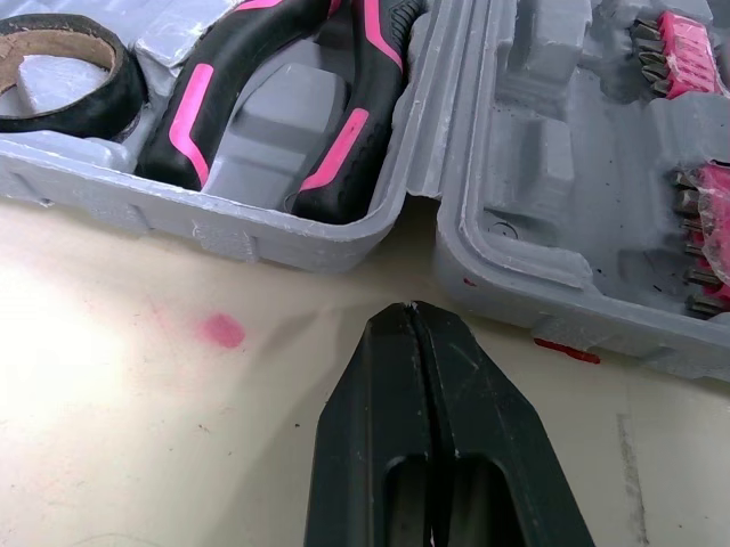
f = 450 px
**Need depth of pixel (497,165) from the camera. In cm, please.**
12.0 centimetres

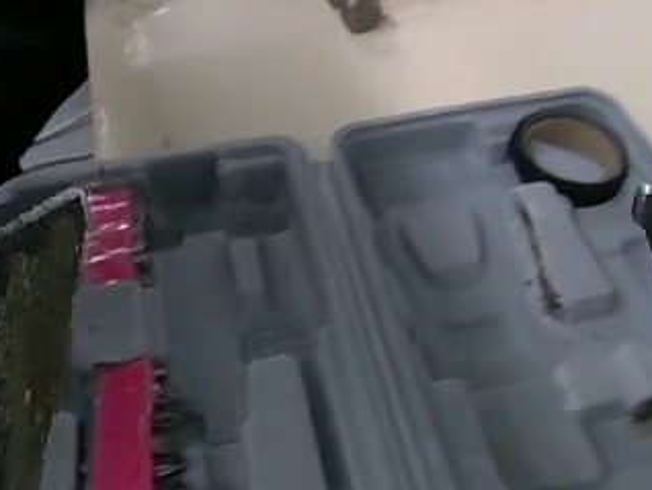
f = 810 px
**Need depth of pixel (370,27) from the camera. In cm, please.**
38.5 centimetres

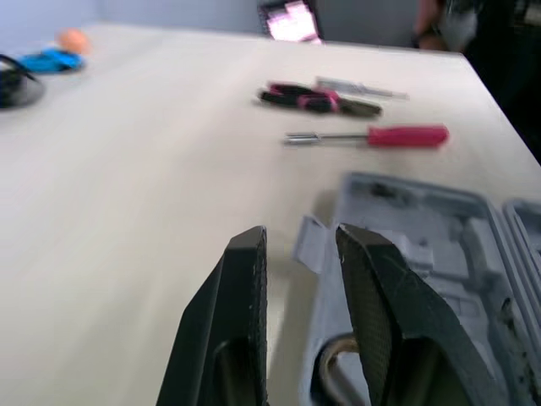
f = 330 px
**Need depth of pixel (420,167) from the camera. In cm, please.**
33.1 centimetres

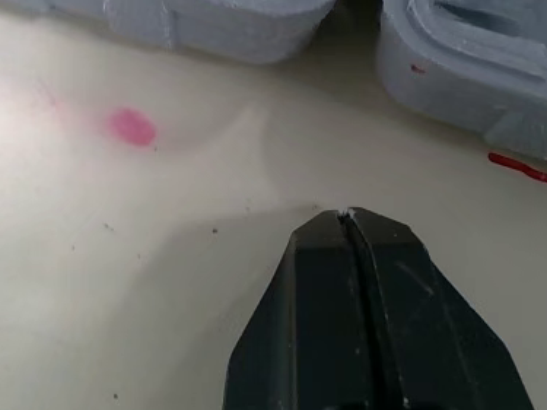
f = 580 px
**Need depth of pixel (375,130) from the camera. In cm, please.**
11.1 centimetres

